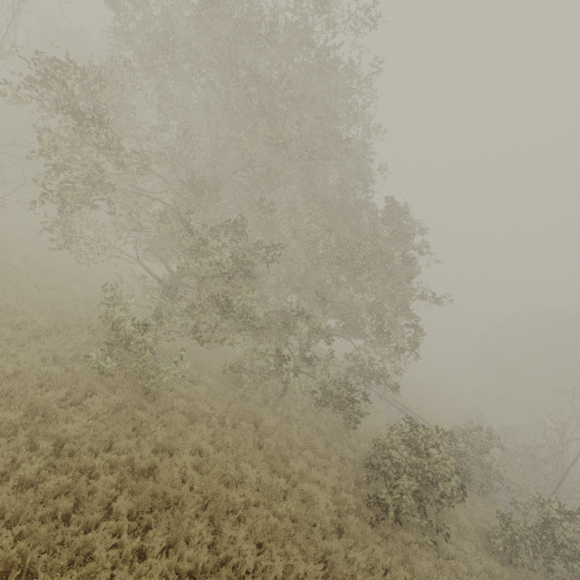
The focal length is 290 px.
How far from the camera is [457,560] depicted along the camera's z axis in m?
10.1

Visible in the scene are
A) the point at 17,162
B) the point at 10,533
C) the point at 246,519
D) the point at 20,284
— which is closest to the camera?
the point at 10,533

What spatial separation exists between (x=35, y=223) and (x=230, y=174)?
2034 cm

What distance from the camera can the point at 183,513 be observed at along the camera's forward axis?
269 inches

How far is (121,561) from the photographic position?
587cm

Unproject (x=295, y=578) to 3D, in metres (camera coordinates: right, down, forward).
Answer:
(0.14, 7.02, 7.05)

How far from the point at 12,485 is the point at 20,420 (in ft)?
5.58

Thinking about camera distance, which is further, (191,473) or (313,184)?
(313,184)

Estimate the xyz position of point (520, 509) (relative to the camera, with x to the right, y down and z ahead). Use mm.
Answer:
(9314, 8875, 11711)

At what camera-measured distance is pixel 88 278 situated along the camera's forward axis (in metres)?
17.3

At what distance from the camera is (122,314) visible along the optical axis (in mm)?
9133

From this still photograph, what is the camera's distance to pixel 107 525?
20.5 ft

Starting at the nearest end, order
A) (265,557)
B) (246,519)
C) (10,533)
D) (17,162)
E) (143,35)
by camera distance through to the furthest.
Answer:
1. (10,533)
2. (265,557)
3. (246,519)
4. (143,35)
5. (17,162)

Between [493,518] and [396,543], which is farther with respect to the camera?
[493,518]

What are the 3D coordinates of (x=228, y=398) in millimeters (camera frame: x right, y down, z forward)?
(-2742, 4855, 13000)

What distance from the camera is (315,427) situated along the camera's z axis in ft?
47.9

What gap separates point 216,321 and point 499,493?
781 inches

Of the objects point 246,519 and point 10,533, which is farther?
point 246,519

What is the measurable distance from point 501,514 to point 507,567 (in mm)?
1802

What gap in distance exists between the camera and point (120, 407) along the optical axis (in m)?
9.60

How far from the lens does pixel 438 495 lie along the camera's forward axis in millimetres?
9867
